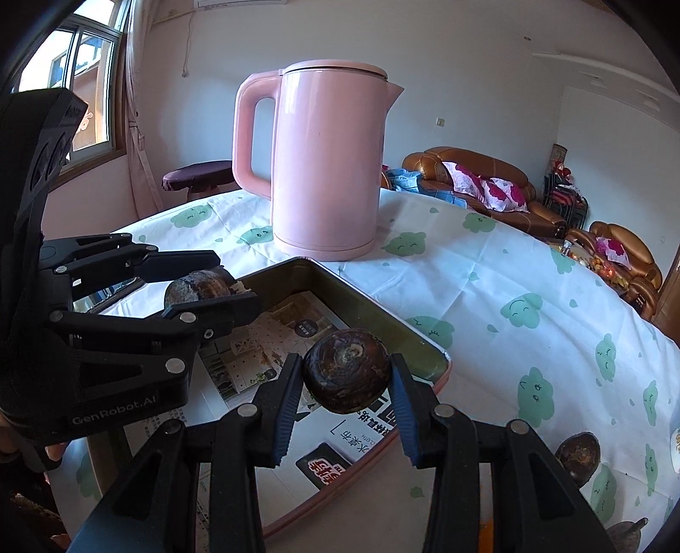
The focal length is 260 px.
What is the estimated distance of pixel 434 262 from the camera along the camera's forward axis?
314 mm

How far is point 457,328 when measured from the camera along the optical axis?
0.223 m

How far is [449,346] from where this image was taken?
0.670 feet

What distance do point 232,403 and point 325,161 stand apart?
0.758 feet

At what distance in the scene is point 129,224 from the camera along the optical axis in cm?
148.4

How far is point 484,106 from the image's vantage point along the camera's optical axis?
213.0 cm

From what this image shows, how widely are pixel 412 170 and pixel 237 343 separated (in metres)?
2.455

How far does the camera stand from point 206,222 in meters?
0.336

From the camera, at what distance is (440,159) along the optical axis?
84.84 inches

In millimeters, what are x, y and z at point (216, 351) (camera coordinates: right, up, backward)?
(-96, -44, -178)

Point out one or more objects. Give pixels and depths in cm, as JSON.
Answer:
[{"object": "round dark brown fruit", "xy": [346, 374], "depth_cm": 10.2}]

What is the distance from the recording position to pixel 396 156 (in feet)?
7.616

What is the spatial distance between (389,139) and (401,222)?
92.28 inches

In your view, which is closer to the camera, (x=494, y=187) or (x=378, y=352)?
(x=378, y=352)

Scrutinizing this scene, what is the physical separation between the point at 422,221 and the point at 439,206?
4.0cm

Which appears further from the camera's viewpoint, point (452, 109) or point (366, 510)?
point (452, 109)

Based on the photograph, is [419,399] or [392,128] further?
[392,128]

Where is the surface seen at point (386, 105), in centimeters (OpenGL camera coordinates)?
(4.7, 20.4, -22.8)
